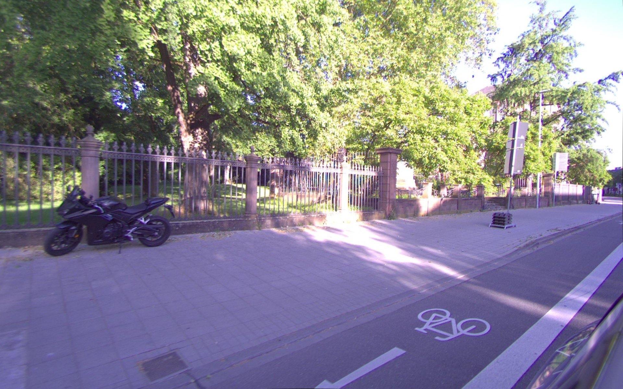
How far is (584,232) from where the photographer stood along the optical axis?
11.4 metres

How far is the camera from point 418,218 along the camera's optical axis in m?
12.9

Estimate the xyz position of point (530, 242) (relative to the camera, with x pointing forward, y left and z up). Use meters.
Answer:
(8.88, -6.14, -1.36)

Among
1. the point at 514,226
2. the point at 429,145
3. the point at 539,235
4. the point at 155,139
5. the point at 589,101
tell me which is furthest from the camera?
the point at 589,101

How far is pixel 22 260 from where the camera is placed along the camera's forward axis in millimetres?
4976

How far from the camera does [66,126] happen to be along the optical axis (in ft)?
61.9

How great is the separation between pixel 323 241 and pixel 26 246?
573 centimetres

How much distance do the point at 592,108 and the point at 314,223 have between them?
107 feet

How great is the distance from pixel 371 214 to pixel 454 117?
602 cm

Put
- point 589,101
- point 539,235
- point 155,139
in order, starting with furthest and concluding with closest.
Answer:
point 589,101 > point 155,139 > point 539,235

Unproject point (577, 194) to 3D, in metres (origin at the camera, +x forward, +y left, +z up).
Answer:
(33.77, -28.30, -0.33)

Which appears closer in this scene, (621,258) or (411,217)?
(621,258)

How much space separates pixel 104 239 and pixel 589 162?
54.4 meters

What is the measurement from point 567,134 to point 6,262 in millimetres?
40990

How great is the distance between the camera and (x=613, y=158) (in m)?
37.6

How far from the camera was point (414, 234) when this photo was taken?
9357 mm

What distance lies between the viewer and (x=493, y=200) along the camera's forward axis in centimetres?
2211

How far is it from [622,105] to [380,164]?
1323 inches

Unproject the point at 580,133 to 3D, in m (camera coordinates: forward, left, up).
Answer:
(31.14, -26.46, 5.38)

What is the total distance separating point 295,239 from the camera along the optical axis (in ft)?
25.2

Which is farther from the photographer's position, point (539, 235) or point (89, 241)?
point (539, 235)

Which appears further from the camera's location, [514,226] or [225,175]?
[514,226]

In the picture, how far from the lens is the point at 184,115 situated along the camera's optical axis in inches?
398
